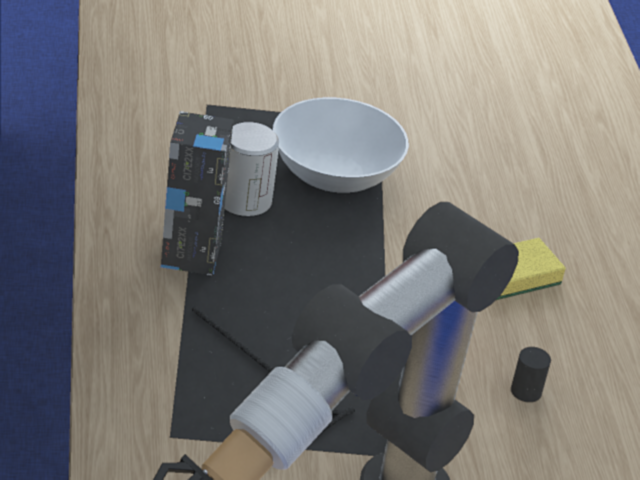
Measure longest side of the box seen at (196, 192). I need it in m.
I'd put the box seen at (196, 192) at 0.21 m.
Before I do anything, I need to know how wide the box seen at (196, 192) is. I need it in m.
Somewhere near 0.07 m.
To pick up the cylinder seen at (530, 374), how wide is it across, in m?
Around 0.04 m across.
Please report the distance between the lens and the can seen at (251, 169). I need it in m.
It's 2.22 m away.
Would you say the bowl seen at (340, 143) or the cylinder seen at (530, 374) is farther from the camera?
The bowl sits farther back.
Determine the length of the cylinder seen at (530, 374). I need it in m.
0.07 m or so.
